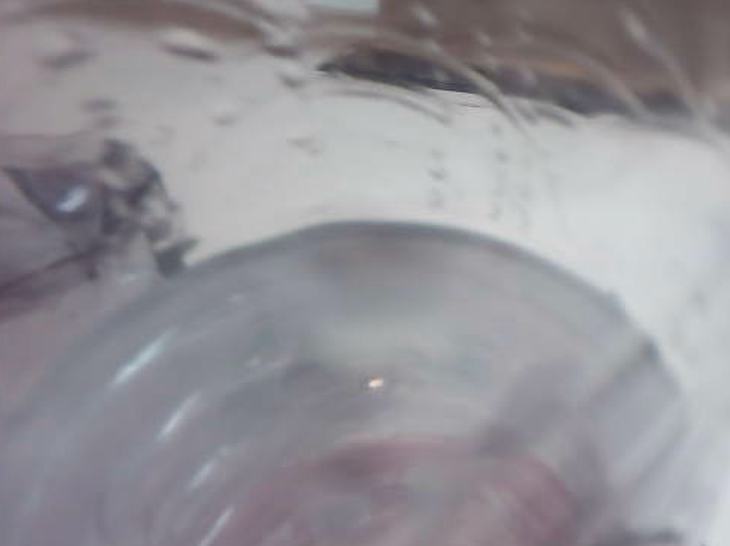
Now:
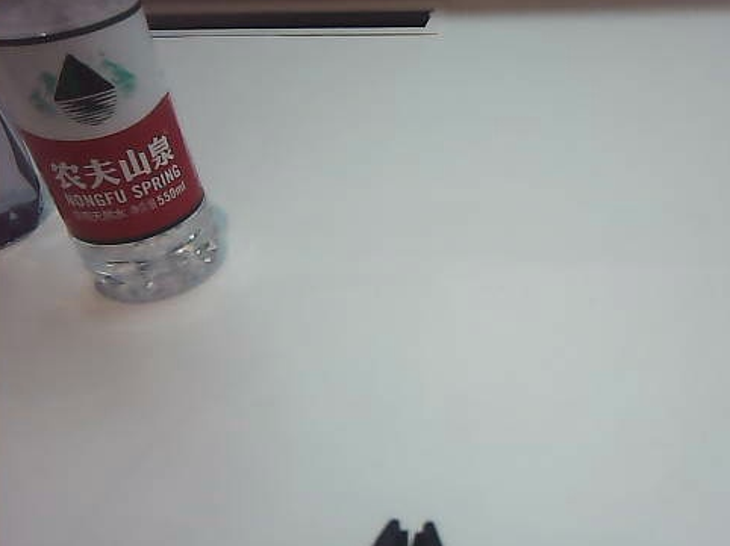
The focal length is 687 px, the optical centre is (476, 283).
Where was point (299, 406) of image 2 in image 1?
out of view
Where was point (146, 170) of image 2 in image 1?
out of view
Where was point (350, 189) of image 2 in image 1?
out of view
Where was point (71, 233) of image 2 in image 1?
out of view
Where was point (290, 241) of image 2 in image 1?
out of view
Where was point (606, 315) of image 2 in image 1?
out of view
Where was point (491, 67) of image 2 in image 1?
out of view
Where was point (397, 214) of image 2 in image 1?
out of view
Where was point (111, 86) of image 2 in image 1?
out of view
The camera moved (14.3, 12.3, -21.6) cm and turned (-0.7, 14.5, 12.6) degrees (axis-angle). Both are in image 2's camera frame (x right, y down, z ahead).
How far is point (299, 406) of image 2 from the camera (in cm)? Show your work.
Match in image 1: out of view, so can't triangulate
Depth by eye ≈ 27.3 cm
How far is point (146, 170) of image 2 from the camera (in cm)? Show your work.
Match in image 1: out of view, so can't triangulate
Depth by eye ≈ 29.5 cm
